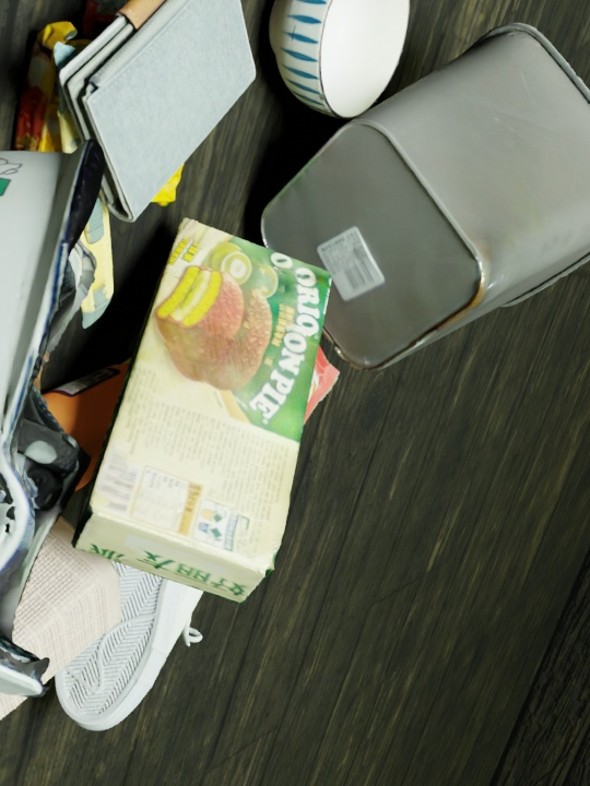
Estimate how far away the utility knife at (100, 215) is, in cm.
57.1
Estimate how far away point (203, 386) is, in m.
0.615
